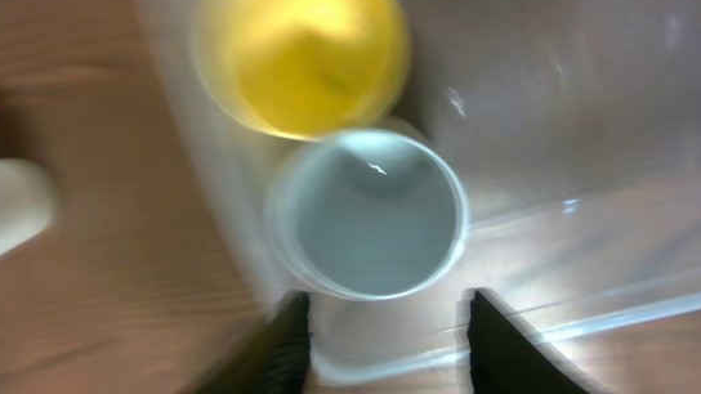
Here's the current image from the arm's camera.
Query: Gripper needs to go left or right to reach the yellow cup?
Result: left
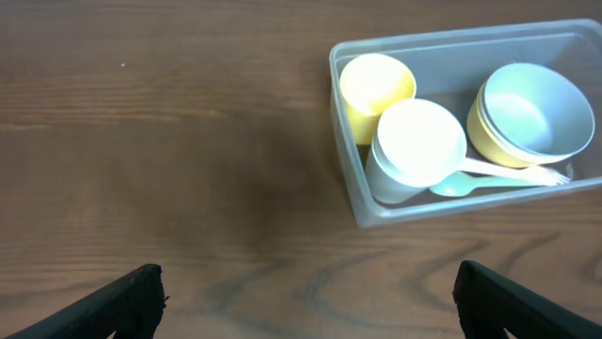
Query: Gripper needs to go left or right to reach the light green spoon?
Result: right
